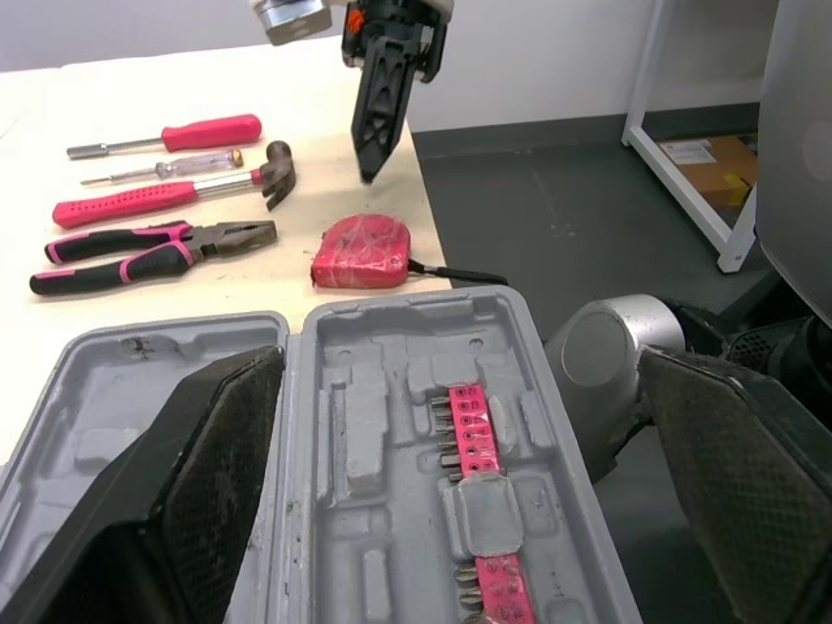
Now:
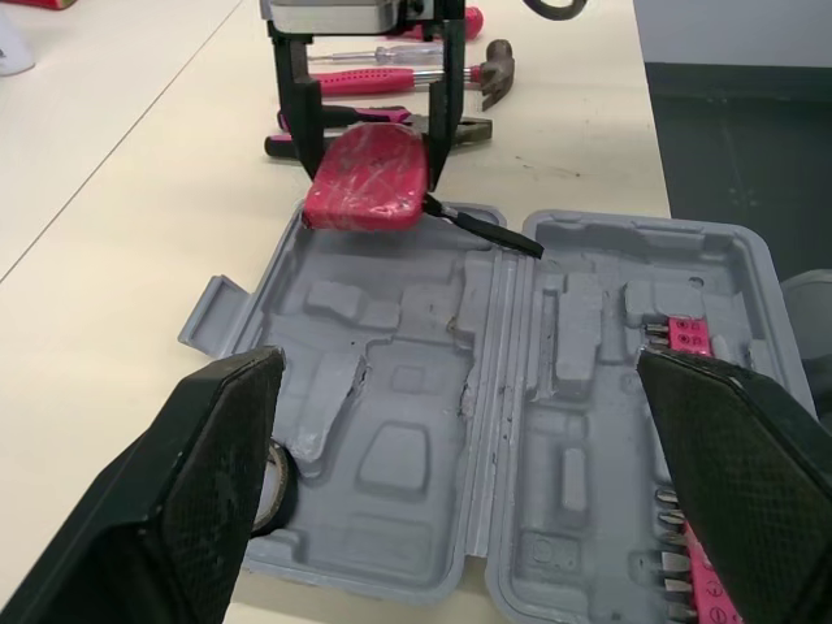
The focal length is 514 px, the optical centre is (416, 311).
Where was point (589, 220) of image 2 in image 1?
[366, 306]
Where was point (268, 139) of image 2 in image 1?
[33, 278]
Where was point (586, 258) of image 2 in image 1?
[373, 342]
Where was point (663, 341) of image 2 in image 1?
[446, 412]
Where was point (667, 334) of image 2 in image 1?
[449, 405]
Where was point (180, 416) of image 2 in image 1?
on the gripper
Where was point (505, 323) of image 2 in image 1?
[291, 432]
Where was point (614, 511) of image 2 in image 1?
[421, 605]
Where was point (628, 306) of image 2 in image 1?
[410, 385]
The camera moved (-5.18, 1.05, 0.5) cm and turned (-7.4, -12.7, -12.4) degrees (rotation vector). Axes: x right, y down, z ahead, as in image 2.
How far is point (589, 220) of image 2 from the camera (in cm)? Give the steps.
Same point in image 1: (366, 306)
Lens distortion: small
Without the rotation = (366, 306) rotated by (7.4, 12.7, 12.4) degrees = (489, 241)
Shift in x = 489 - 589 = -100 px
Pixels from centre = 489 - 416 = 73 px
Depth = (focal length * move right - pixels from centre * move ahead) / shift = (514 * (-5.18) - 73 * 0.5) / (-100) = (-2662.52 - 36.5) / (-100) = -2699.02 / (-100) = 27.0 cm
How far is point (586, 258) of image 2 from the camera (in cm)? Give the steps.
Same point in image 1: (373, 342)
Lens distortion: small
Without the rotation = (373, 342) rotated by (7.4, 12.7, 12.4) degrees = (488, 278)
Shift in x = 488 - 586 = -98 px
Pixels from centre = 488 - 416 = 72 px
Depth = (focal length * move right - pixels from centre * move ahead) / shift = (514 * (-5.18) - 72 * 0.5) / (-98) = (-2662.52 - 36) / (-98) = -2698.52 / (-98) = 27.5 cm
